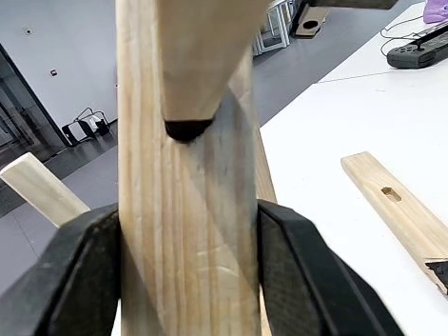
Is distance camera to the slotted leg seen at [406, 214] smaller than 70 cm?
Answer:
Yes.
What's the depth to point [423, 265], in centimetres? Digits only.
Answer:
27.0
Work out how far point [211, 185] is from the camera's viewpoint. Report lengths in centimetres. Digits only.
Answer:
8.2
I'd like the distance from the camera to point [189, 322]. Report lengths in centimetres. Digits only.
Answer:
7.8
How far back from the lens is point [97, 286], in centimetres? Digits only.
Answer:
6.7
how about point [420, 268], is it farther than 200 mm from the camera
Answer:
Yes.
